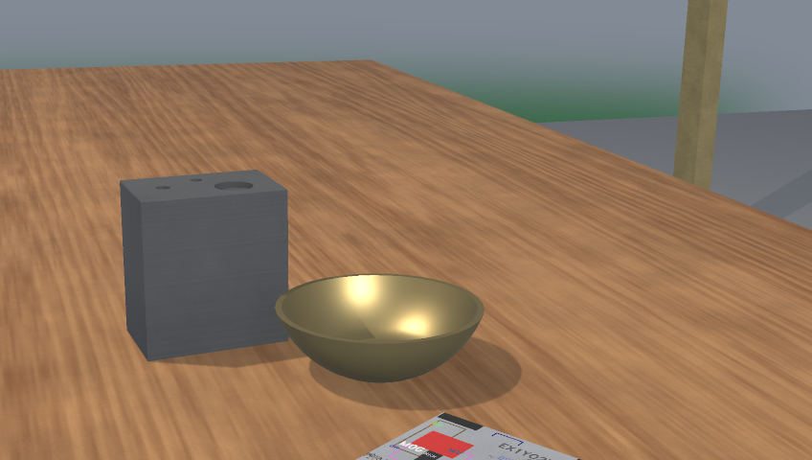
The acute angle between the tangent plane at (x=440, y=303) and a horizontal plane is 60°.
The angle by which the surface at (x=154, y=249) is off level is 90°.
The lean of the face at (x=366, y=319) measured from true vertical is 46°.
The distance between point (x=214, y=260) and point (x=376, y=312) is 3.5 inches.
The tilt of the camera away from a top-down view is 74°.
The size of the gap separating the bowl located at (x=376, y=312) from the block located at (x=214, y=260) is 0.2 inches.
